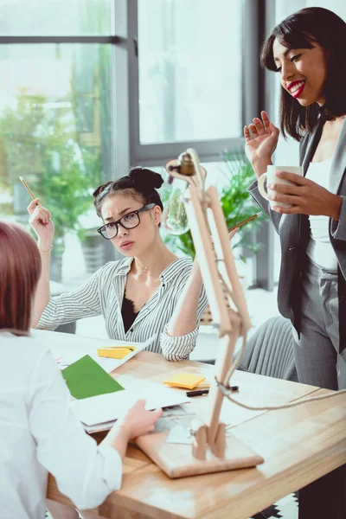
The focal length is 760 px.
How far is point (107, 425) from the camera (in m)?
1.559
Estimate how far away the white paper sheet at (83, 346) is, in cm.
214.5
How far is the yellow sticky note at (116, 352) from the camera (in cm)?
207.2
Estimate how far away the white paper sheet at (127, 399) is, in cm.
163.5
